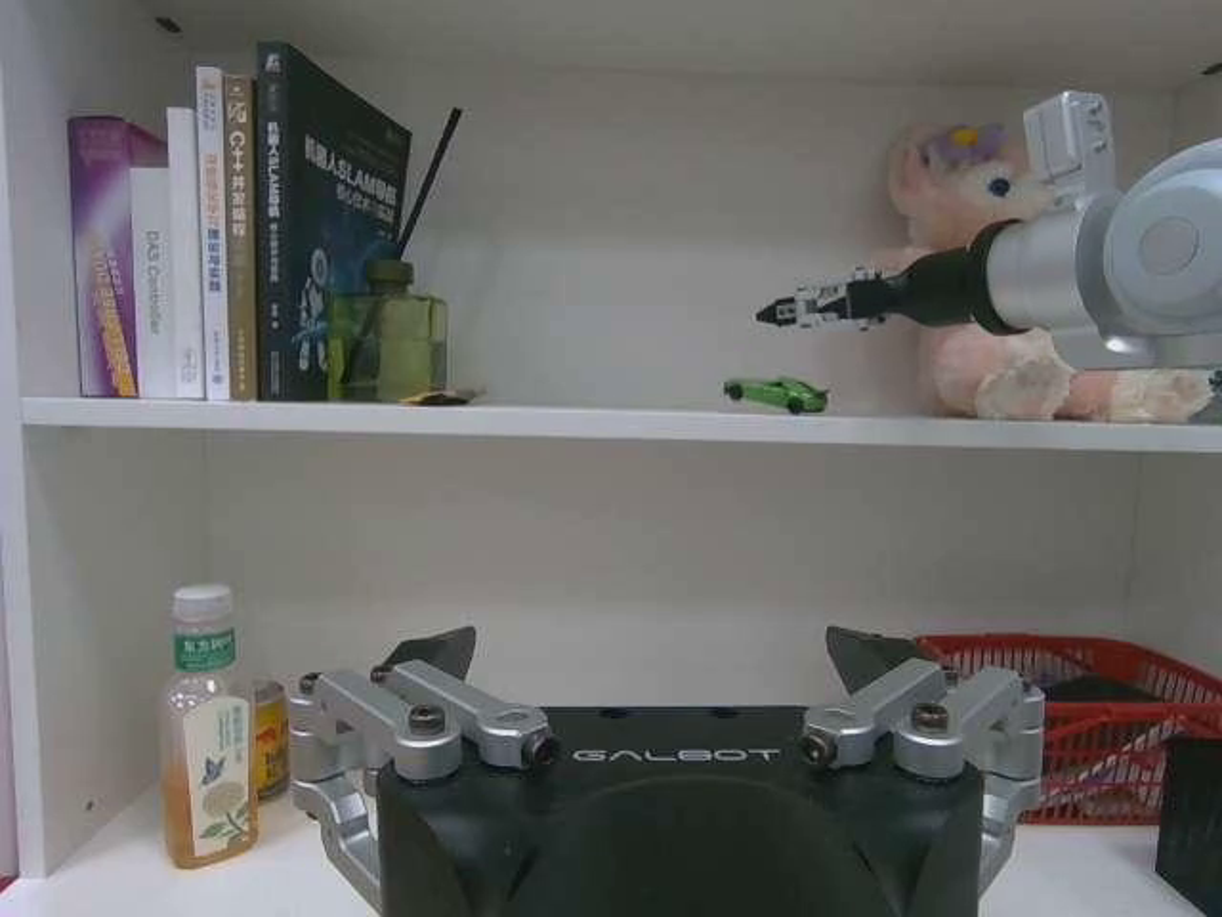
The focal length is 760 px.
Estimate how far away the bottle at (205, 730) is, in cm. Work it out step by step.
True span ≈ 20.7 cm
Edges: (198, 585), (212, 861)
Span in pixels = √((212 - 198)² + (861 - 585)²) = 276 px
Depth = focal length · true span / span in pixels = 760 · 20.7 / 276 = 57.0 cm
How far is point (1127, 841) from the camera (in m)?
0.616
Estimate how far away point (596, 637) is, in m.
0.776
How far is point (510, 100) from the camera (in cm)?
72.0
